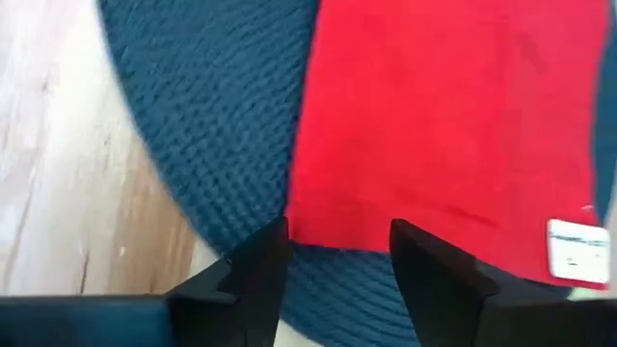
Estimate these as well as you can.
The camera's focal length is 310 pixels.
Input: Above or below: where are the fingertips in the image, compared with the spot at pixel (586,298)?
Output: The fingertips appear above the spot at pixel (586,298) in the image.
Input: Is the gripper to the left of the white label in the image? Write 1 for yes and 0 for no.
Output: 1
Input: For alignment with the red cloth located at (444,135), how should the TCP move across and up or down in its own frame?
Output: Adjust 2.2 inches right and 0.9 inches up.
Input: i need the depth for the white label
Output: It's roughly 8.0 inches from the lens.
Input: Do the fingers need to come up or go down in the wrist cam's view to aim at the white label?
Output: In the picture, down.
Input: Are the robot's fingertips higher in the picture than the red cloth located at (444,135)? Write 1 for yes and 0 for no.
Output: 0.
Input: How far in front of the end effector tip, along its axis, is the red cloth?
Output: 2.2 inches along the approach axis.
